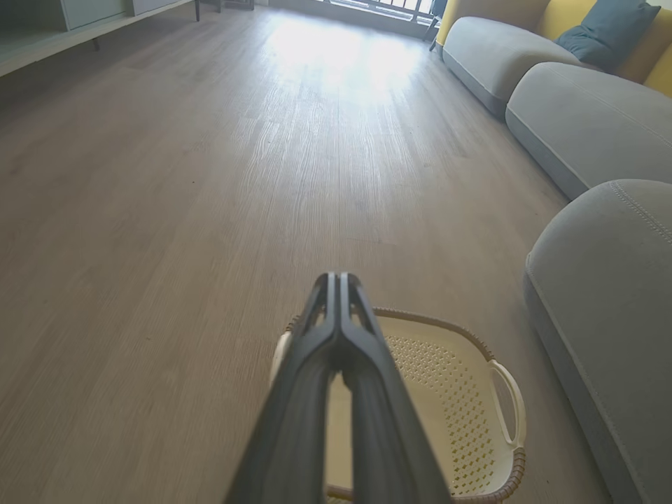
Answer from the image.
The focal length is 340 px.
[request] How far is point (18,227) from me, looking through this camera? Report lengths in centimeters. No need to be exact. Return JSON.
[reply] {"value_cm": 70}
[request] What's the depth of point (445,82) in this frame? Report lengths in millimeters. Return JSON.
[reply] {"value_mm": 2047}
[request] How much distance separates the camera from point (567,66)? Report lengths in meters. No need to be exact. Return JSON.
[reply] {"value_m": 1.33}
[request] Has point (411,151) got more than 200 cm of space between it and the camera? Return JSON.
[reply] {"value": false}
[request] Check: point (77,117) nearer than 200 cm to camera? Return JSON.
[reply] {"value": true}
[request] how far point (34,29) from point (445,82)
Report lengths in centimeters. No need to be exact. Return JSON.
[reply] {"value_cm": 194}
